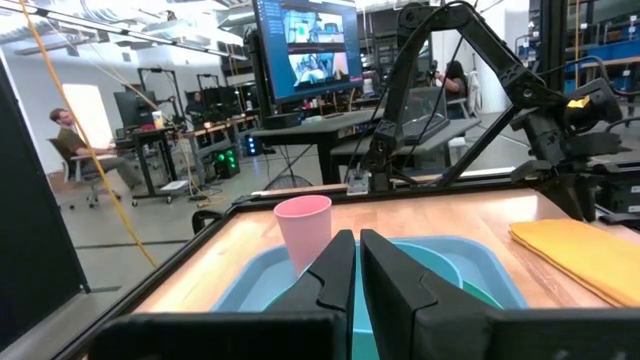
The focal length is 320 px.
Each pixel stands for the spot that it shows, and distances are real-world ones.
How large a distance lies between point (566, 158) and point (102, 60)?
236.31 inches

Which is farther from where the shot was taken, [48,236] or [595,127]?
[48,236]

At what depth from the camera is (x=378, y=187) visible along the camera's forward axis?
2.632ft

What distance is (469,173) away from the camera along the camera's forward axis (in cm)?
81.6

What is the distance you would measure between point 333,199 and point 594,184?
0.506 metres

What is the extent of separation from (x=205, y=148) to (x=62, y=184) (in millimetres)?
2224

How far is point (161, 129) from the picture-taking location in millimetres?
4073

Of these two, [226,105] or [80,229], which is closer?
[80,229]

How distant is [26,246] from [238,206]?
2168 millimetres

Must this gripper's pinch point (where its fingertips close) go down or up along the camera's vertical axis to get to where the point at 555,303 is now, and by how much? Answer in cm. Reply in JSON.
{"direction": "down", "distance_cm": 11.9}

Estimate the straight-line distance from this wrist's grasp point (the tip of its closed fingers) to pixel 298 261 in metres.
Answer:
0.377

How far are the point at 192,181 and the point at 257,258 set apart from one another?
4.394 meters

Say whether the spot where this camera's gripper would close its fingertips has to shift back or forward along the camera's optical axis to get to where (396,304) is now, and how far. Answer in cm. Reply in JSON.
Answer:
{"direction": "back", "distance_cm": 4.1}

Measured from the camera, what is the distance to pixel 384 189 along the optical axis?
0.797m

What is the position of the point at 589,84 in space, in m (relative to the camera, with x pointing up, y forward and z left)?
(0.166, 0.534, -0.445)

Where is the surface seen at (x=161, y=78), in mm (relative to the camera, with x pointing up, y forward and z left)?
(1661, 5076, 2545)

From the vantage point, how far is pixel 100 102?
4903 millimetres

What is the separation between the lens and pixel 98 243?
318.8 cm

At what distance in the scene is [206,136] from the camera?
4923 millimetres

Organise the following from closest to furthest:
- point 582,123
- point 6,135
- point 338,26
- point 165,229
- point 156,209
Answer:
1. point 582,123
2. point 338,26
3. point 6,135
4. point 165,229
5. point 156,209

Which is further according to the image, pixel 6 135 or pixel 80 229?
pixel 80 229

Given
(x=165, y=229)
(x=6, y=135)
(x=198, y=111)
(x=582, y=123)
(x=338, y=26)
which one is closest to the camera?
(x=582, y=123)

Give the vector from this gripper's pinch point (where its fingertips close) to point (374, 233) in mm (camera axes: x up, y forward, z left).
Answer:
(3, -8, -6)

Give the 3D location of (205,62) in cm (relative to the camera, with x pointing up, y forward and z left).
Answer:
(210.0, 558.1, 203.1)

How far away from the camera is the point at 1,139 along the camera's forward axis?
1.966m

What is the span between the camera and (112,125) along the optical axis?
5020 mm

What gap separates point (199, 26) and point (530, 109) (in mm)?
5700
